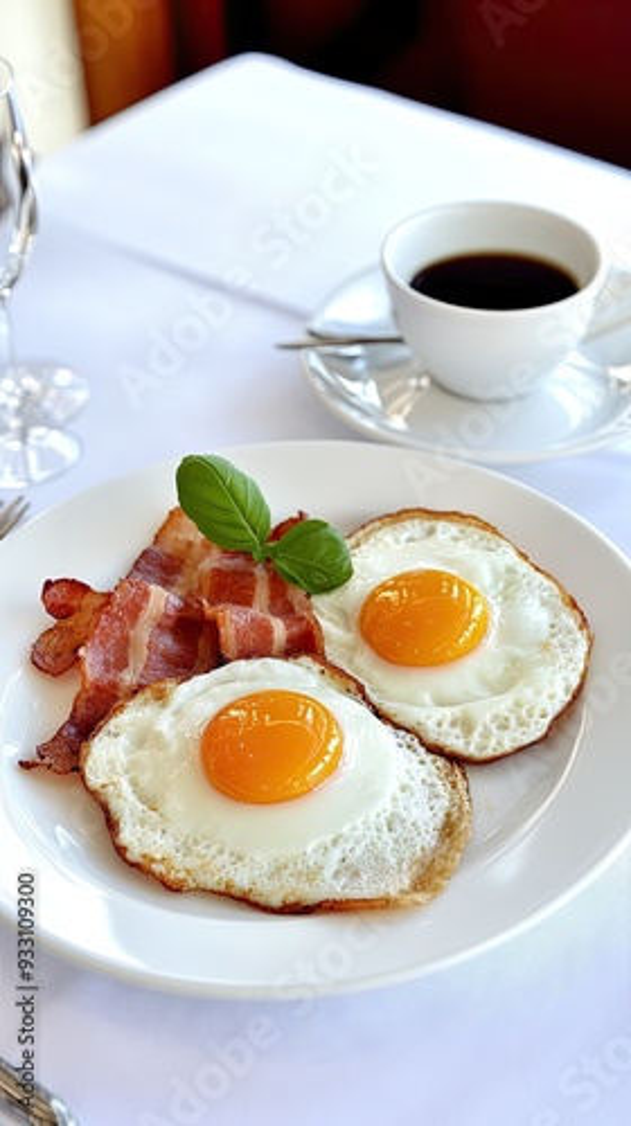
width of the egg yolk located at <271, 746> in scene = 1.6 in
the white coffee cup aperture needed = 3.0 in
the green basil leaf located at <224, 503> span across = 0.9 in
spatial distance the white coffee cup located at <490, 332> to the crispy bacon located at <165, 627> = 6.7 in
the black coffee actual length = 2.4 in
